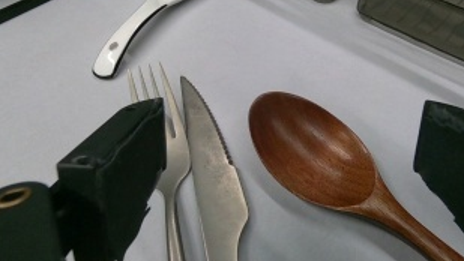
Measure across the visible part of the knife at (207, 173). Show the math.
Real span ≈ 2.0 cm
Edge pixels: (192, 176), (235, 169)
Apparent span = sqrt((235 - 192)^2 + (176 - 169)^2) = 44 px
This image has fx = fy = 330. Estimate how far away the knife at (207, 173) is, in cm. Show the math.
Depth = focal length * real span / apparent span = 330 * 2.0 / 44 = 15.0 cm
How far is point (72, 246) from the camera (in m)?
0.064
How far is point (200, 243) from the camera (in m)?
0.131
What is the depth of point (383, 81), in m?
0.182
